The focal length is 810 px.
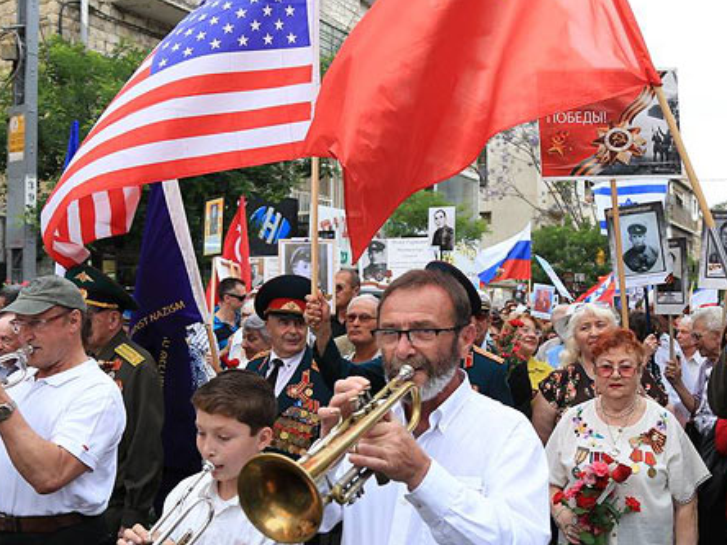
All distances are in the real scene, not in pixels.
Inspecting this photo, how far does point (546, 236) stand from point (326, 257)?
39172 millimetres

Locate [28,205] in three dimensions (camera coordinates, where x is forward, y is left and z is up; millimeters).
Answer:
(10493, 4291, 855)

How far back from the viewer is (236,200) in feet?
55.6

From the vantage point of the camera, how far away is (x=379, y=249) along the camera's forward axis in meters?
15.5

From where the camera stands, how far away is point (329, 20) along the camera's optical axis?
98.3 ft

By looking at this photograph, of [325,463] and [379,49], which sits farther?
[379,49]

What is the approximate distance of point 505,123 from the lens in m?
3.87

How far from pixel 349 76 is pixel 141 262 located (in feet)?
7.96

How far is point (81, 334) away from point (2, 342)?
1.38 m

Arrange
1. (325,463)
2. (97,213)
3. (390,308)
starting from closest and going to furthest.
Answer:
(325,463), (390,308), (97,213)

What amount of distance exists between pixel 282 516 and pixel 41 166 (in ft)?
53.4

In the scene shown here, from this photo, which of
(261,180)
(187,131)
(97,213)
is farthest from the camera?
(261,180)

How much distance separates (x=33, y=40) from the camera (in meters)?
11.0

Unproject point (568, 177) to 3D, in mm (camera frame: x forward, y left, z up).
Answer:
(5306, -1339, 617)

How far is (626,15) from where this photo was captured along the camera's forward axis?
12.7 feet

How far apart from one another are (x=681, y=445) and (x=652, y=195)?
622cm

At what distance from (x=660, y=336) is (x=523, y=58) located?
542cm

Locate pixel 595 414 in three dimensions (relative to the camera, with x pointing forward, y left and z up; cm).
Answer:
(406, -117, -72)

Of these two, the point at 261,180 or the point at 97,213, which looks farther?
the point at 261,180

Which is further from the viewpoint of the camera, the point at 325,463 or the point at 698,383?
the point at 698,383

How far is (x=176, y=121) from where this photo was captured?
4965 mm

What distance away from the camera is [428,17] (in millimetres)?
4037

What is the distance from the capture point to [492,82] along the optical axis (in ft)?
13.1
